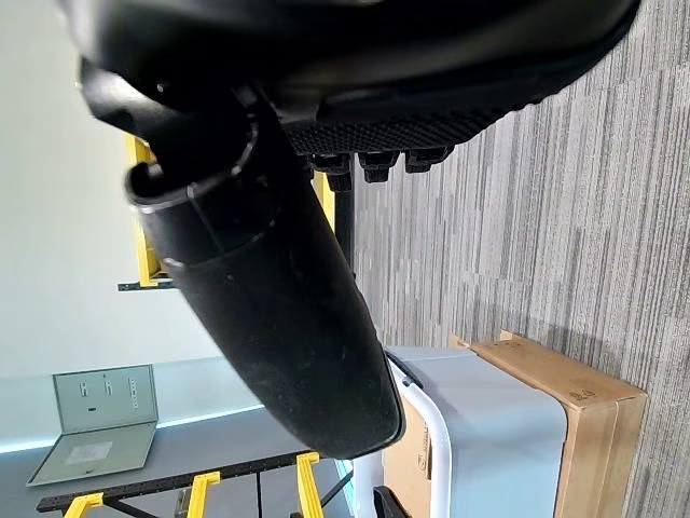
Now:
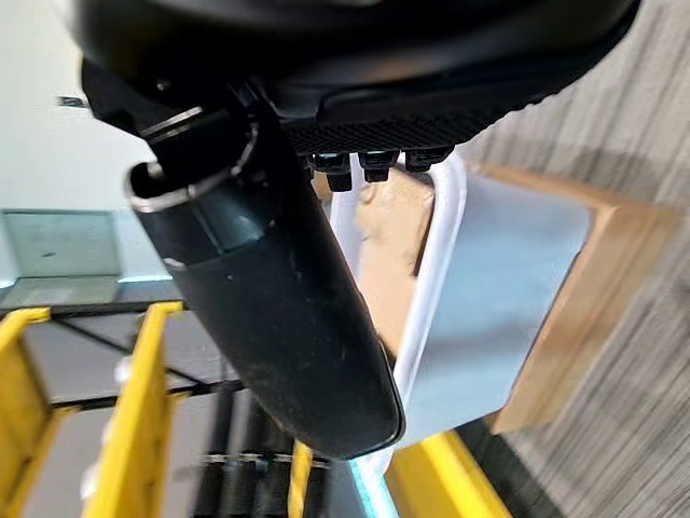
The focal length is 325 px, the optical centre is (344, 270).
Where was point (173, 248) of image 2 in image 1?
on the gripper
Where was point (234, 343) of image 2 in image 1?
on the gripper
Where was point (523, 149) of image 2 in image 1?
[504, 317]
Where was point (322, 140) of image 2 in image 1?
on the gripper
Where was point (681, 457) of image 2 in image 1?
out of view
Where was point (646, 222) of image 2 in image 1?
[614, 410]
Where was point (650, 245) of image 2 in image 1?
[625, 425]
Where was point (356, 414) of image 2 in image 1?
on the gripper
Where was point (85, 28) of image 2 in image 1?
on the gripper
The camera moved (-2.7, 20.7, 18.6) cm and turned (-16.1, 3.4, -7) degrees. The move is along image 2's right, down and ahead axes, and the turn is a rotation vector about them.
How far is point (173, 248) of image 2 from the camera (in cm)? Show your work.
In image 1: it moves with the camera, so can't triangulate
Depth ≈ 6.0 cm
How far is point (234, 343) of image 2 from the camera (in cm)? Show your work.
In image 1: it moves with the camera, so can't triangulate
Depth ≈ 7.4 cm
